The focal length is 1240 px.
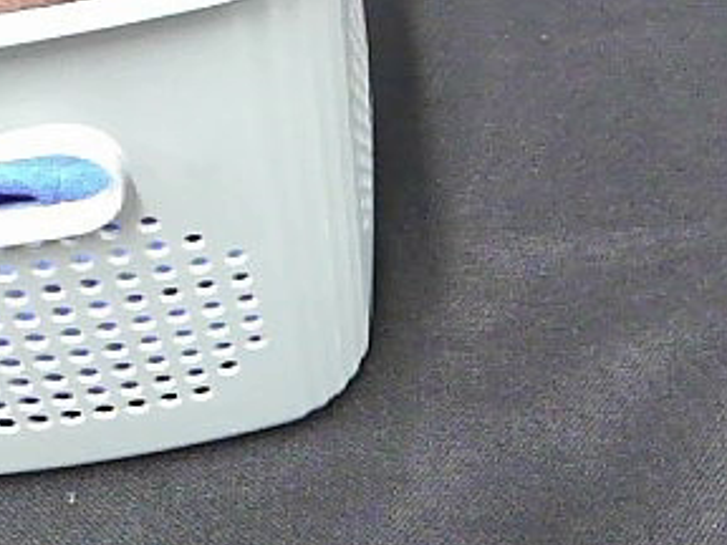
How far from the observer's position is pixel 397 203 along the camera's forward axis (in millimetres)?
508

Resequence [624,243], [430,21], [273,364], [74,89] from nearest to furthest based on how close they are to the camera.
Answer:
[74,89] → [273,364] → [624,243] → [430,21]

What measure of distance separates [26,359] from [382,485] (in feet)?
0.408

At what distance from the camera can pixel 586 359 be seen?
0.449m

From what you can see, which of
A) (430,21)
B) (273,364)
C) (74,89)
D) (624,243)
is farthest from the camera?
(430,21)

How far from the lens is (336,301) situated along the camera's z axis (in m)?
0.400

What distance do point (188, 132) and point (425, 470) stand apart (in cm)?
16.3

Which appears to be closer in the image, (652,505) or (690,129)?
(652,505)

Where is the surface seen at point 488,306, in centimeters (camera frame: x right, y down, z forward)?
(4.7, 1.3, 46.8)

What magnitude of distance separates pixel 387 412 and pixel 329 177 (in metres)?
0.115

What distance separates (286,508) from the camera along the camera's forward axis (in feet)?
1.371

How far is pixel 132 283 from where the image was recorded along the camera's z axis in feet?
1.164

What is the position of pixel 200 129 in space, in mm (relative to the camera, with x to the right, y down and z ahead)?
(-40, -36, 314)

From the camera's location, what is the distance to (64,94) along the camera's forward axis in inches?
11.66

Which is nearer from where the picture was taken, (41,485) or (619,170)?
(41,485)

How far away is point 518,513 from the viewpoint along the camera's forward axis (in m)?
0.409

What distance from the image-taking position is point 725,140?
518 mm

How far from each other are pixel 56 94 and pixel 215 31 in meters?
0.040

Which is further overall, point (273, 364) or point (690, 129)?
point (690, 129)

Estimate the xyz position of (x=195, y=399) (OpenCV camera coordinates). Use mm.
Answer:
(-54, 41, 407)

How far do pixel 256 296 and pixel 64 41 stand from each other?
112mm

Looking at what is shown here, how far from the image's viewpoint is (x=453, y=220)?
499 millimetres

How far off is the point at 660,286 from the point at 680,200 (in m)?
0.047
